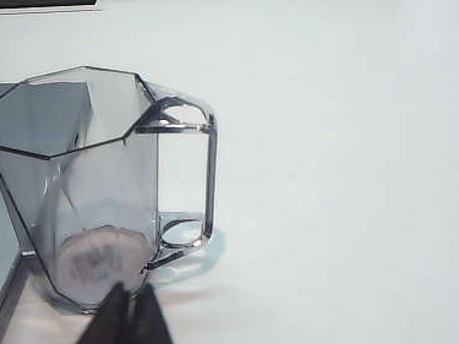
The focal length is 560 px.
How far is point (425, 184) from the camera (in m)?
0.35
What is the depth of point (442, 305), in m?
0.27
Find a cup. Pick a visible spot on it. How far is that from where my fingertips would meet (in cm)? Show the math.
Where the fingertips would meet: pixel (135, 306), depth ≈ 9.6 cm
Cup: pixel (72, 134), depth ≈ 30.9 cm
Forward = object depth − fingertip depth = 30.9 − 9.6 = 21.3 cm
Right of the fingertips ≈ -5.4 cm
Down from the fingertips ≈ -1.3 cm
Distance = √(forward² + right² + down²) = √(21.3² + (-5.4)² + (-1.3)²) = 22.0 cm
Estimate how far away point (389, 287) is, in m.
0.28
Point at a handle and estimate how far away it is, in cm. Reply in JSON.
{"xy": [153, 123], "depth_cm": 24.3}
